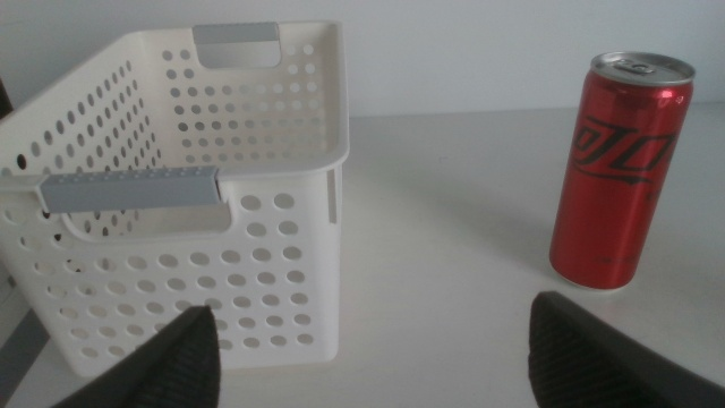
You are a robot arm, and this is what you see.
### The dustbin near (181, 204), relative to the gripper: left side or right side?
Left for the dustbin near (181, 204).

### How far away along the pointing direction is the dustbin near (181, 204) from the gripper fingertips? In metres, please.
Estimated 0.112 m.

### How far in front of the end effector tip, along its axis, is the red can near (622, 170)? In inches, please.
About 6.9 in along the axis.

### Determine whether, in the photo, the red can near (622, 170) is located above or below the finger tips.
In the photo, the red can near (622, 170) is above the finger tips.

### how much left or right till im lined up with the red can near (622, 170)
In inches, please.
5.6 in right, roughly.

